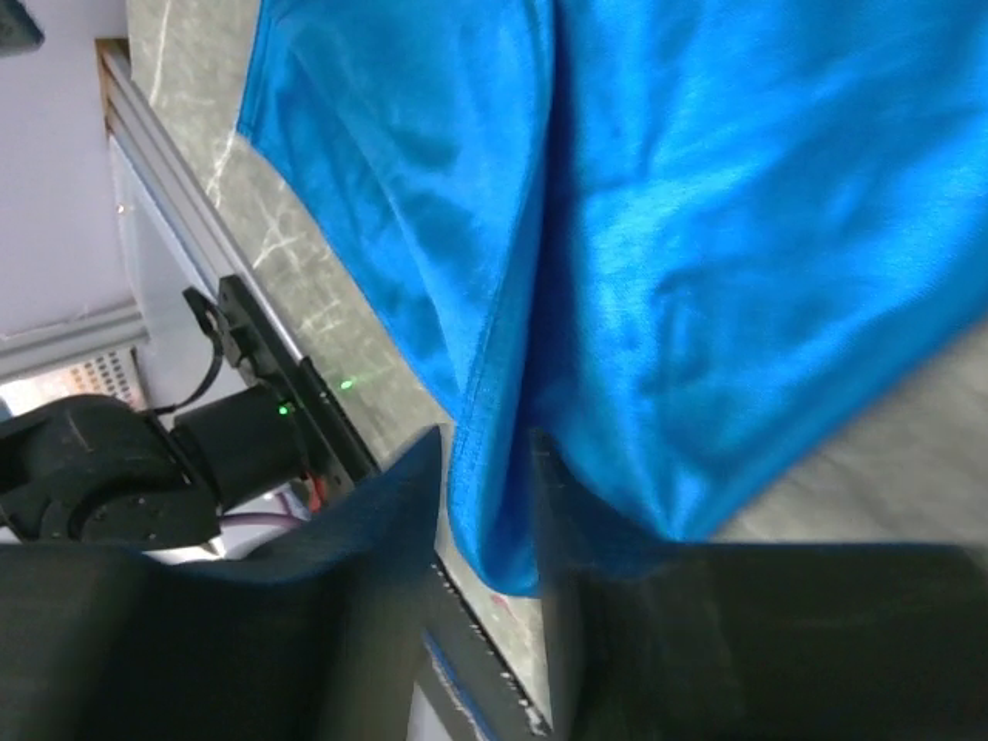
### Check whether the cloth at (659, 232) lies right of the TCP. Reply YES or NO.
YES

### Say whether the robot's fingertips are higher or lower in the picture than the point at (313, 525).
higher

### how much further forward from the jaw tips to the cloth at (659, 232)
4.2 centimetres

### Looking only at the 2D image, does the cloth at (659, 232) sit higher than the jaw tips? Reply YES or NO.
YES

